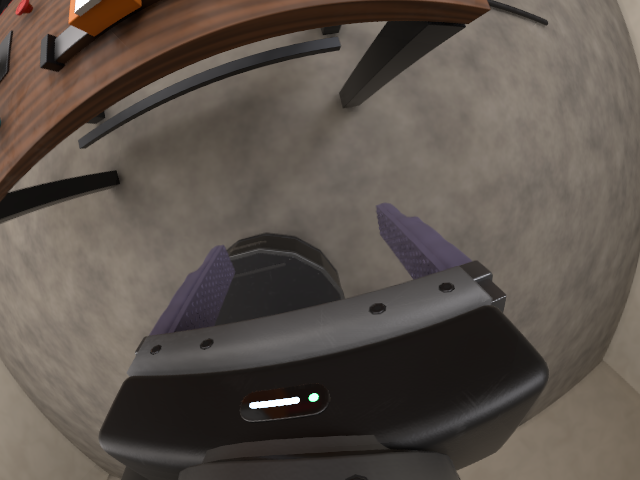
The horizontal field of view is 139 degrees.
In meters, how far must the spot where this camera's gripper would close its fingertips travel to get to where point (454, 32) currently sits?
0.398

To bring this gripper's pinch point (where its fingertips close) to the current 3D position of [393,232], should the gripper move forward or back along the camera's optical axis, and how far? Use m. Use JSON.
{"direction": "back", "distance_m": 0.035}

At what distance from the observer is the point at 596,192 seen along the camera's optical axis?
3.848 ft

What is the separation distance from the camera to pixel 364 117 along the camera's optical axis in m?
0.973

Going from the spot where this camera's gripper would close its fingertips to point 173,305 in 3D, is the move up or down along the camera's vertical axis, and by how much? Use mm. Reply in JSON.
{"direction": "down", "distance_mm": 33}

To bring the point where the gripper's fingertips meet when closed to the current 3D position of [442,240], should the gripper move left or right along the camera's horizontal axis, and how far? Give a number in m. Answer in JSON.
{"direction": "right", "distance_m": 0.069}

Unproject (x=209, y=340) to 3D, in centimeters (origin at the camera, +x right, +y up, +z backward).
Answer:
(-3.3, -3.0, -7.0)

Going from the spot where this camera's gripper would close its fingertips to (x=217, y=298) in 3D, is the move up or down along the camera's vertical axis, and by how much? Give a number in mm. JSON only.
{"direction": "down", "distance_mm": 35}

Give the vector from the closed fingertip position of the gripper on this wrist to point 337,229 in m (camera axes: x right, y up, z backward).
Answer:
(0.087, 0.044, -0.924)

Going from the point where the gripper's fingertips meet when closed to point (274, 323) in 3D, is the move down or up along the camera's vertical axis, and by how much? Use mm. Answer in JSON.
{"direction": "down", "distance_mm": 24}

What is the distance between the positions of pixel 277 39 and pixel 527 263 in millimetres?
1793

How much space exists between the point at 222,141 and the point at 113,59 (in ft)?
2.648

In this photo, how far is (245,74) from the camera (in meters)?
0.880

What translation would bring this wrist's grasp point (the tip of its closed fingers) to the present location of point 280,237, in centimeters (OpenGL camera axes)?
(-13.9, 0.9, -81.5)

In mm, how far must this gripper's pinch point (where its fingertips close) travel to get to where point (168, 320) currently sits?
107

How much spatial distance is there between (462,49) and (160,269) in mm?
1788

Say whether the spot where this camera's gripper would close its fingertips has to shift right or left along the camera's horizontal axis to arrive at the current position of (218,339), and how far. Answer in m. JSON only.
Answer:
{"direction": "left", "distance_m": 0.017}

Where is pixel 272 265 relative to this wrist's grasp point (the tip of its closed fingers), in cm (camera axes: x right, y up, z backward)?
(-14.6, -8.5, -68.3)

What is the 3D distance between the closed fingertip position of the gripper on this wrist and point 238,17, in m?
0.240

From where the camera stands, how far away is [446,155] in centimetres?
104.2
